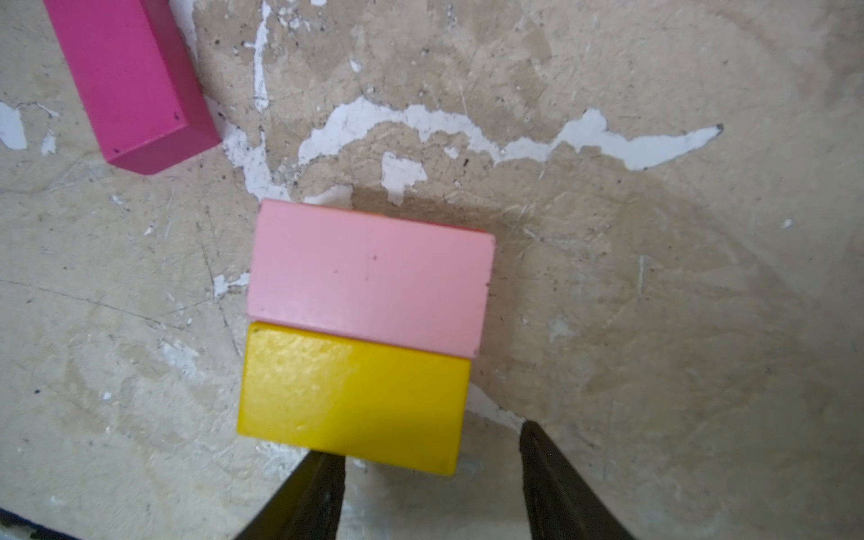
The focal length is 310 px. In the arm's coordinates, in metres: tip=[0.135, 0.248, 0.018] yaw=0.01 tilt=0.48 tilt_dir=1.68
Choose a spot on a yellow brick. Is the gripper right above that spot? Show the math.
Yellow brick: pixel (343, 396)
Spot straight below the gripper: (428, 442)
Error right in the image ≈ -0.021 m
Error up in the image ≈ 0.020 m
Image right, in the arm's axes = (cos(yaw), sin(yaw)) = (cos(0.01), sin(0.01)) = (1.000, 0.010)
Image up, in the arm's axes = (-sin(yaw), cos(yaw)) = (-0.010, 1.000)
Move = error right · image right + error up · image up = -0.021 · (1.000, 0.010) + 0.020 · (-0.010, 1.000) = (-0.021, 0.020) m
Target = tip + move = (0.135, 0.248) + (-0.021, 0.020) = (0.114, 0.268) m
Distance to move = √((-0.021)² + 0.020²) = 0.029 m
Lined up (within 0.02 m)? 0.029 ≥ 0.02, so no
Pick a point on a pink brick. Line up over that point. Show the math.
Pink brick: pixel (121, 42)
Spot straight below the gripper: (428, 442)
Error right in the image ≈ -0.092 m
Error up in the image ≈ 0.114 m
Image right, in the arm's axes = (cos(yaw), sin(yaw)) = (cos(0.01), sin(0.01)) = (1.000, 0.010)
Image up, in the arm's axes = (-sin(yaw), cos(yaw)) = (-0.010, 1.000)
Move = error right · image right + error up · image up = -0.092 · (1.000, 0.010) + 0.114 · (-0.010, 1.000) = (-0.093, 0.113) m
Target = tip + move = (0.135, 0.248) + (-0.093, 0.113) = (0.042, 0.361) m
Distance to move = √((-0.093)² + 0.113²) = 0.146 m
Lined up already (within 0.02 m)? 0.146 ≥ 0.02, so no
